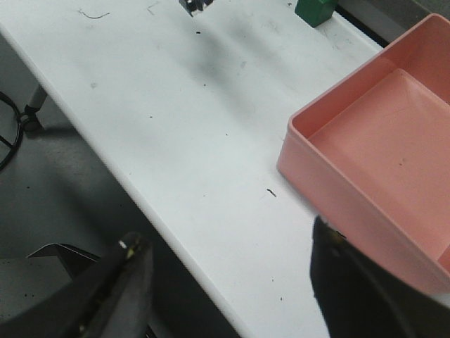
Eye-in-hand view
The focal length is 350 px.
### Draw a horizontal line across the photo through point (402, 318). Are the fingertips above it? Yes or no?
Yes.

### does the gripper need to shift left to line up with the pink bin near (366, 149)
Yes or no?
No.

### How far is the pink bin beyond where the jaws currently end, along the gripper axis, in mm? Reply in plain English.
362 mm ahead.

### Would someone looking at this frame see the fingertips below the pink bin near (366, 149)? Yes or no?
Yes.

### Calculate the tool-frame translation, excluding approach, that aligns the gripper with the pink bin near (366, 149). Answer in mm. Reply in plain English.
The gripper should go 194 mm to the right and 84 mm down.

